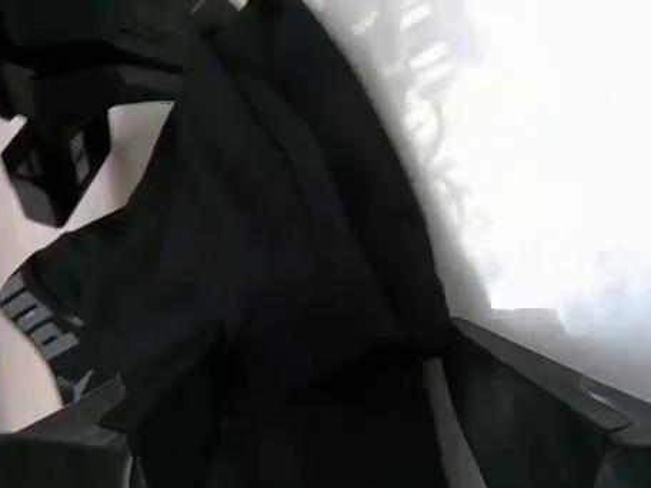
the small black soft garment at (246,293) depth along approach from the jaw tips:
3.5 centimetres
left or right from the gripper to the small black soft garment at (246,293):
left
